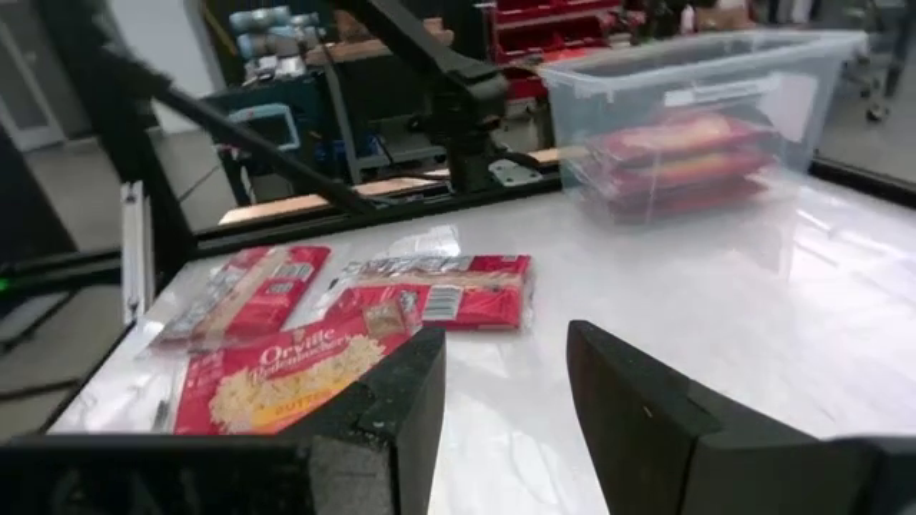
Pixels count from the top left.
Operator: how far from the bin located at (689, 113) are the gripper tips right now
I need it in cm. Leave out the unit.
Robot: 36.6
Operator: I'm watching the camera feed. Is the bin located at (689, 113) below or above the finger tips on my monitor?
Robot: above
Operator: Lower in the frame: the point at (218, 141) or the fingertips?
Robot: the fingertips
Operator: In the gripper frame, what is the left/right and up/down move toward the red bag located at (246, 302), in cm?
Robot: left 19.5 / down 11.9
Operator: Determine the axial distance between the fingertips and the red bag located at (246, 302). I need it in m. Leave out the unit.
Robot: 0.260
